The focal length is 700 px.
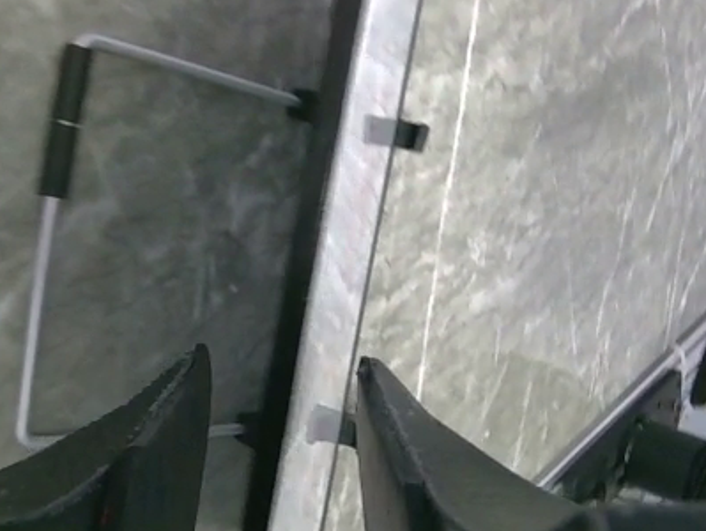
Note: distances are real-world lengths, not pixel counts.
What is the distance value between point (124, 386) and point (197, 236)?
6.8 cm

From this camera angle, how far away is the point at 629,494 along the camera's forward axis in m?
0.62

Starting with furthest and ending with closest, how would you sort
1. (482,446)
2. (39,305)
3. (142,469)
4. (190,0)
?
(482,446) > (190,0) > (39,305) > (142,469)

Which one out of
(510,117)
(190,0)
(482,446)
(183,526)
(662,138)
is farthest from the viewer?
(662,138)

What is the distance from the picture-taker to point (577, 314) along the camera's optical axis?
0.53m

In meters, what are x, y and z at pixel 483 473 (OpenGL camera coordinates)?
(0.016, -0.025, -0.085)

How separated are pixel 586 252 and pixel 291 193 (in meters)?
0.29

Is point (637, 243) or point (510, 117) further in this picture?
point (637, 243)

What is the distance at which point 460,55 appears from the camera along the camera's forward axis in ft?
1.25

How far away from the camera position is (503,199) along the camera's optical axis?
433 mm

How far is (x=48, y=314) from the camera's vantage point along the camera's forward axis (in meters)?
0.25

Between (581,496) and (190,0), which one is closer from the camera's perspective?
(190,0)

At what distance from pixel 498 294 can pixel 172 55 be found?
0.872 ft

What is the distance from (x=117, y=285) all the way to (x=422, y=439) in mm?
197

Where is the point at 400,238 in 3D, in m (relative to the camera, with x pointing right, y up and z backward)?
(0.025, 0.014, -0.373)

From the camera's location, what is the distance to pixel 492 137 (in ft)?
1.36

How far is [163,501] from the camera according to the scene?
0.336 feet

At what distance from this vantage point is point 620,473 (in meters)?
0.61

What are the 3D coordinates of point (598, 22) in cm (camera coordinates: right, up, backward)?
(16.3, 16.1, -47.4)

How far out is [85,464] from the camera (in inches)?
3.26

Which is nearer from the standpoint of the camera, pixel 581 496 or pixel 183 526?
pixel 183 526

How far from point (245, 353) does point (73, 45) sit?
0.485 feet

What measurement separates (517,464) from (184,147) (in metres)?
0.36
